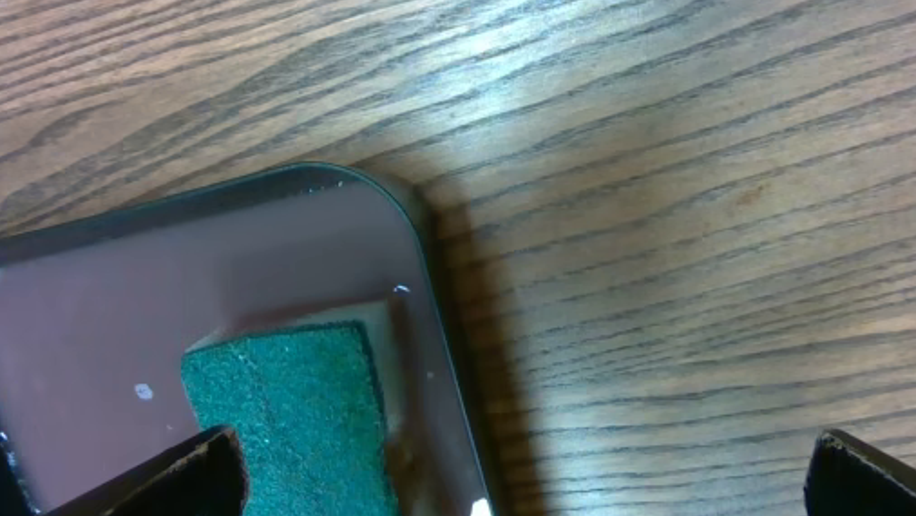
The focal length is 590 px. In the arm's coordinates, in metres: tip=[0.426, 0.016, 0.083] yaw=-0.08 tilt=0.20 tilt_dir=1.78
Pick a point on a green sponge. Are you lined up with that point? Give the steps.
Green sponge: at (281, 384)
Where the gripper would land: (540, 289)
Offset right in the picture ≈ -0.070 m
Offset up in the picture ≈ -0.019 m
Picture right, in the arm's axes = (cos(yaw), sin(yaw)) = (cos(-0.08), sin(-0.08)) = (0.997, -0.080)
Picture up, in the arm's axes = (-sin(yaw), cos(yaw)) = (0.080, 0.997)
Move = offset right × picture right + offset up × picture up = -0.070 × (0.997, -0.080) + (-0.019) × (0.080, 0.997) = (-0.071, -0.013) m
Target = tip + move = (0.426, 0.016) + (-0.071, -0.013) = (0.355, 0.003) m
Length of the move = √((-0.071)² + (-0.013)²) = 0.072 m
Lined up (within 0.02 m)? 0.072 ≥ 0.02, so no
